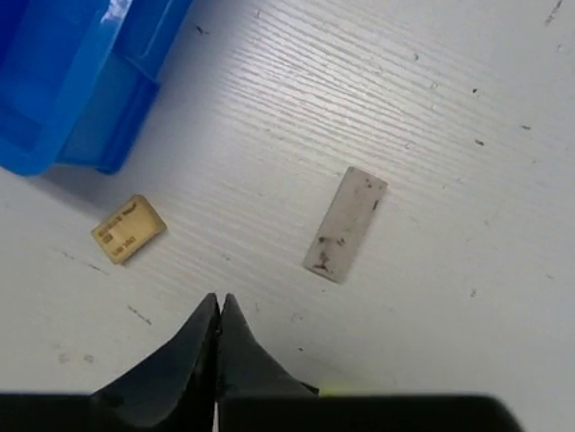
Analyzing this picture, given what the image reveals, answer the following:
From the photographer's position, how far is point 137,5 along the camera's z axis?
197 mm

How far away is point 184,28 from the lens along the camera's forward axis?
10.66 inches

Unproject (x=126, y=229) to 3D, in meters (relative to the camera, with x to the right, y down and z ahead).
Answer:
(-0.084, 0.007, 0.263)

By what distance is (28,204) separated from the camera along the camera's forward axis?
0.913 feet

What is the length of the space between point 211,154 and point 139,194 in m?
0.043

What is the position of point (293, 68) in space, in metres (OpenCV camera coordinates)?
(0.002, -0.074, 0.268)

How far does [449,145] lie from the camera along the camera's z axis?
0.865 feet

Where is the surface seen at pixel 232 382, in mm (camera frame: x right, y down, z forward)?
(-9, 27, 83)

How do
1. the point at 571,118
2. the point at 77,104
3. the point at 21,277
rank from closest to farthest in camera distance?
the point at 77,104 → the point at 571,118 → the point at 21,277

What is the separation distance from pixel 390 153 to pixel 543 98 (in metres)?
0.075

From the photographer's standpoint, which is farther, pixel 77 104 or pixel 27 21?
pixel 27 21

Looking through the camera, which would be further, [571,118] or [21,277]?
[21,277]

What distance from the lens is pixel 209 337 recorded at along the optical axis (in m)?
0.107

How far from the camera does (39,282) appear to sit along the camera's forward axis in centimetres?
27.9

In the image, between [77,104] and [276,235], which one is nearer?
[77,104]

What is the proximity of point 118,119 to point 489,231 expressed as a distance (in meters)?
0.190

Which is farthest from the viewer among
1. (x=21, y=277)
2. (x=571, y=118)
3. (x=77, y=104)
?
(x=21, y=277)

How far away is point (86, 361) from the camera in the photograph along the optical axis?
0.279 metres

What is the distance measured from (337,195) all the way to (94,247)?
0.134 metres

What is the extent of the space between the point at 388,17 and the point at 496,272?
5.34 inches

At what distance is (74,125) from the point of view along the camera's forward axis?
19.2 centimetres

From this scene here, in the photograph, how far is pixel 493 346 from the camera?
0.868 feet

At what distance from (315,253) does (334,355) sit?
0.179 ft
